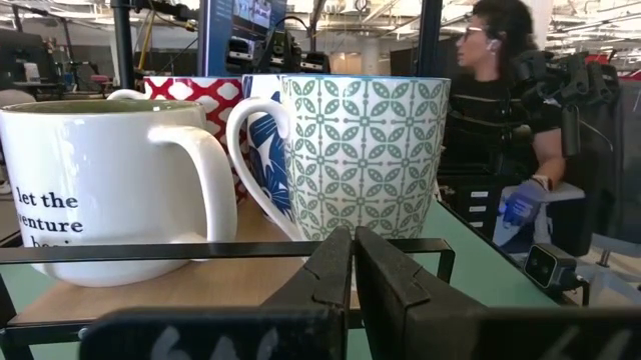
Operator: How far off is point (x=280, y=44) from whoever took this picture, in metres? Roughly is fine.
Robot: 0.57 m
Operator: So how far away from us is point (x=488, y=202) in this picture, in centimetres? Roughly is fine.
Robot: 89 cm
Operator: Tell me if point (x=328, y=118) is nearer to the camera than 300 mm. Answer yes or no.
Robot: Yes
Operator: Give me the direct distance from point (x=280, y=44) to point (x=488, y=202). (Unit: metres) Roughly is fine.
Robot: 0.69 m
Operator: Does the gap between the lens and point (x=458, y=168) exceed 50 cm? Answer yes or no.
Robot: Yes
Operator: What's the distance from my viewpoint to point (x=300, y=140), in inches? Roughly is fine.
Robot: 6 in
